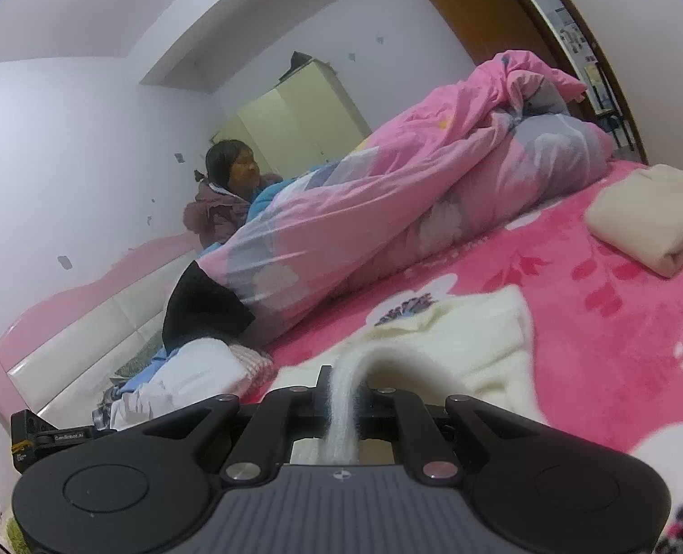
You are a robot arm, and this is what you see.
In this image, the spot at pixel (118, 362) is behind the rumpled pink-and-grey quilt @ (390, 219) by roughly 47.6 centimeters.
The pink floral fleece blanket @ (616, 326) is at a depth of 26.6 centimeters.
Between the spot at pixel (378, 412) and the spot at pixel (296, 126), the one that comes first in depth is the spot at pixel (378, 412).
